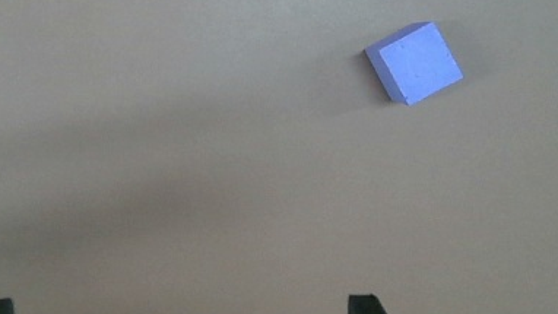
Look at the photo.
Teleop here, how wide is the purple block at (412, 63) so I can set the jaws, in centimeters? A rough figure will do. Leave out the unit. 7
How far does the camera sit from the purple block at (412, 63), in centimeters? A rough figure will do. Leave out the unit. 53
